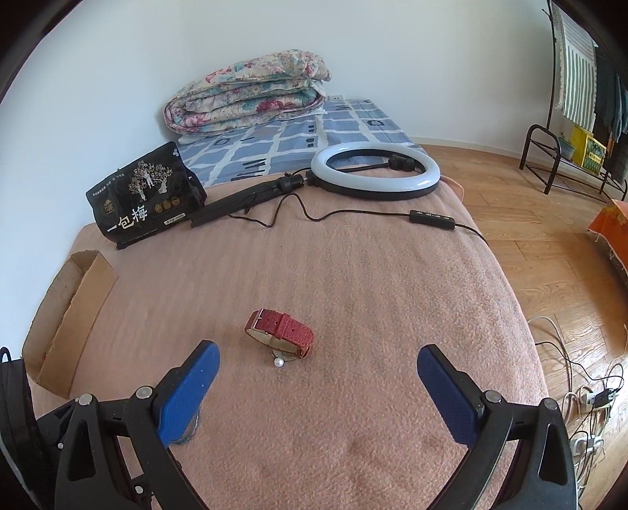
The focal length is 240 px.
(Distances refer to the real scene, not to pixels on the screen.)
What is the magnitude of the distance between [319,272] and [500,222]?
927mm

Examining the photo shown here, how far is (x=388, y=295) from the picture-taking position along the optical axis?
0.808ft

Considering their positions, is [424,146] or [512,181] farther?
[424,146]

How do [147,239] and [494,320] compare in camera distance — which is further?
[147,239]

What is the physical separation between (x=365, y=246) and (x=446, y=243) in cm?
11.3

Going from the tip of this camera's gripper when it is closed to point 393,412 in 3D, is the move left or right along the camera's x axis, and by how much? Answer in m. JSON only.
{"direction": "right", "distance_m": 0.063}

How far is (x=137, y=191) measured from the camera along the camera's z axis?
1.102ft

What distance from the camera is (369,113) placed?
0.857m

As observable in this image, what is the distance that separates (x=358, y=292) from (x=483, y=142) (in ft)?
5.890

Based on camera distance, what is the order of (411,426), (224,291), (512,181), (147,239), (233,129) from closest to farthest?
(411,426)
(224,291)
(147,239)
(233,129)
(512,181)

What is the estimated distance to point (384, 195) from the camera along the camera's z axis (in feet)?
1.158

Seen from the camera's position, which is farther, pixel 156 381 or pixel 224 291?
pixel 224 291

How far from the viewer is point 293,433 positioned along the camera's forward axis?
168 millimetres

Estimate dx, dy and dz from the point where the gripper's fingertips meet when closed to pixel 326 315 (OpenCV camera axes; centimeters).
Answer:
(0.9, 0.7, 11.1)

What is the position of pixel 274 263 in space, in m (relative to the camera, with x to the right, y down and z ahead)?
(-0.052, -0.011, 0.299)

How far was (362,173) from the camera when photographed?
0.427 m

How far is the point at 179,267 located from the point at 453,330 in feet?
1.193

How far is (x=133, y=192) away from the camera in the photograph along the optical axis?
336 millimetres

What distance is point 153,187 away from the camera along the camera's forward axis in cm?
34.3

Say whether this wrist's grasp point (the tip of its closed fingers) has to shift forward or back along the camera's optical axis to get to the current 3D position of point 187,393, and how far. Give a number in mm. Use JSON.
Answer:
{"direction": "back", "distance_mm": 56}

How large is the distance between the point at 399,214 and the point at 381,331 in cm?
19.1

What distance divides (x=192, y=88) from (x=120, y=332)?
1.000 meters

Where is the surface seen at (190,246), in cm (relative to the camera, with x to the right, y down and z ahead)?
(-20.0, -4.1, 34.8)

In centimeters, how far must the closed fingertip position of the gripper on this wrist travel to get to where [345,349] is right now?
9.5

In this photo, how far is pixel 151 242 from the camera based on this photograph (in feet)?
1.246

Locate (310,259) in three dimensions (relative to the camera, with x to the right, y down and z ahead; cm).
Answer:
(-0.8, -1.6, 29.7)

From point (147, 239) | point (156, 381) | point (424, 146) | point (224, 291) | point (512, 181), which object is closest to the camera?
point (156, 381)
